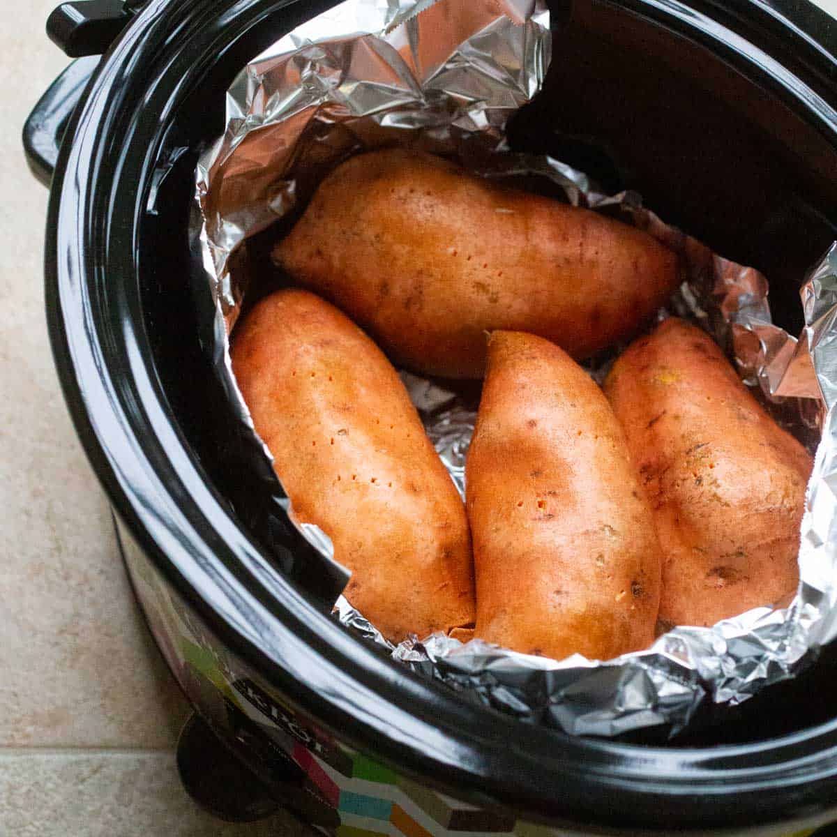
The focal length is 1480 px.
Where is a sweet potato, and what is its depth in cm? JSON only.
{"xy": [467, 263], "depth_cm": 59.6}
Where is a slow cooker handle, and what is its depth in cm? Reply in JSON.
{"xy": [55, 117], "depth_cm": 55.8}
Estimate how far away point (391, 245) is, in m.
0.59
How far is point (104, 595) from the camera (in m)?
0.68
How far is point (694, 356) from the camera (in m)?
0.60
